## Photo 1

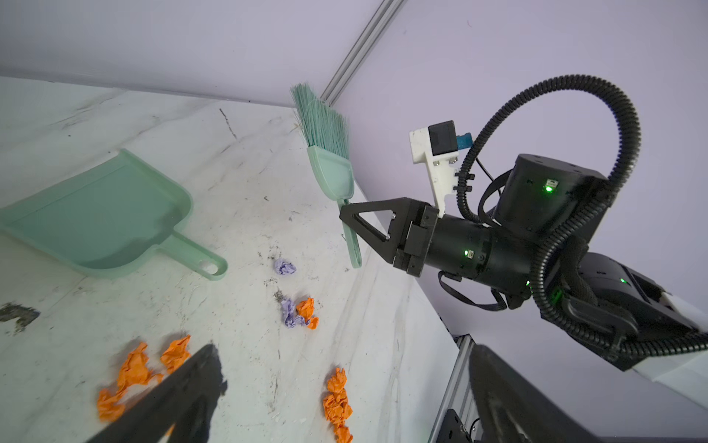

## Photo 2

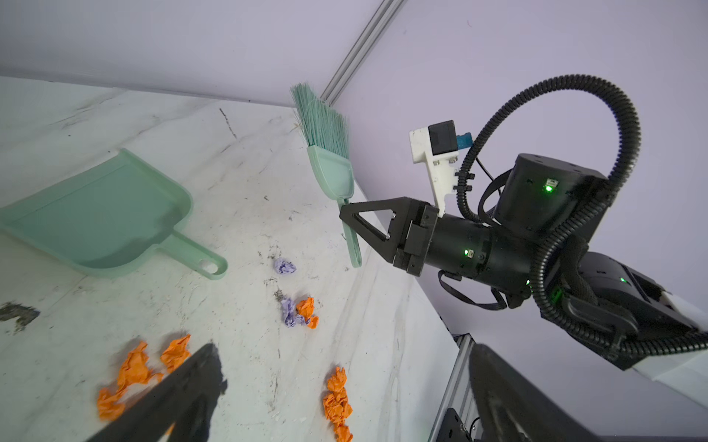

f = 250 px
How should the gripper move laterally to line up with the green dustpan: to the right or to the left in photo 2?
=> Left
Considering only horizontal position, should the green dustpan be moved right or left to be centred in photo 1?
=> Right
